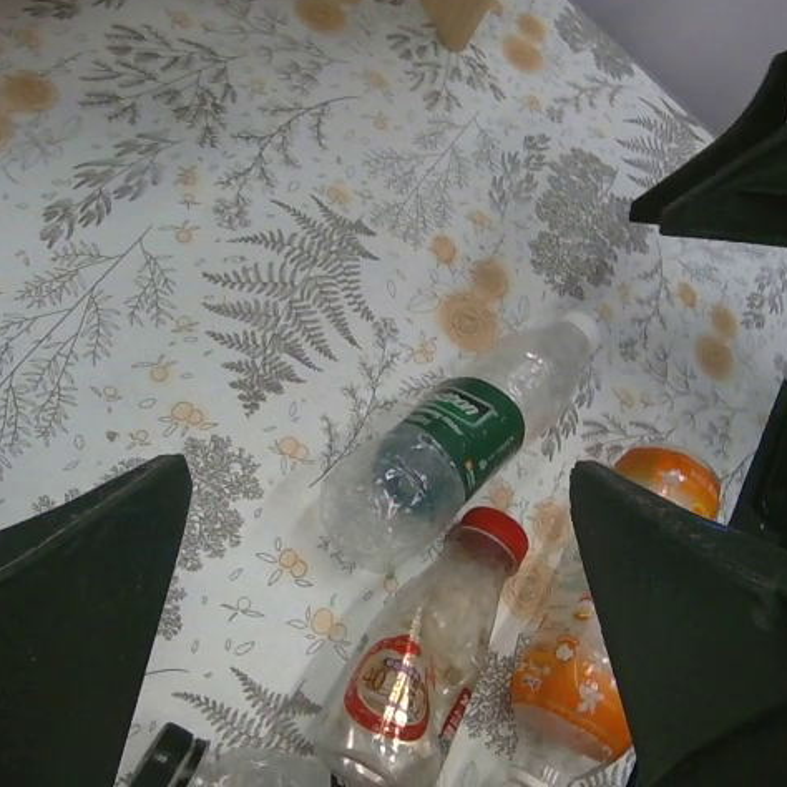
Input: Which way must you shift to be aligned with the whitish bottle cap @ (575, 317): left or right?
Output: right
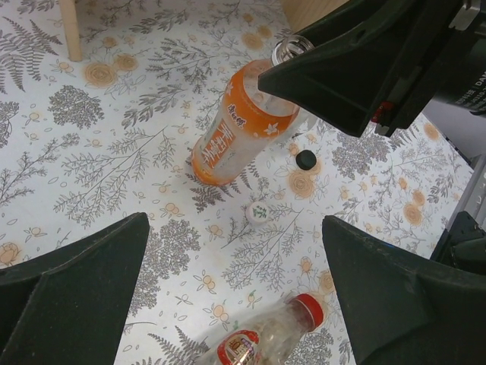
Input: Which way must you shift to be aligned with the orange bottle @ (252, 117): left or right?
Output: right
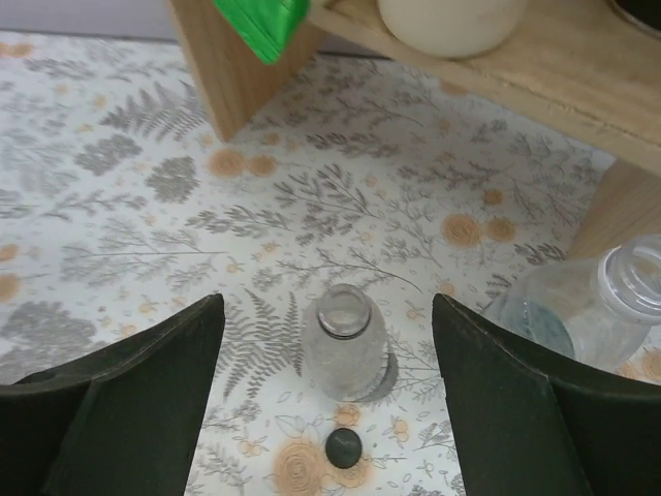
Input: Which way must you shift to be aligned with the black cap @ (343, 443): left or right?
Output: right
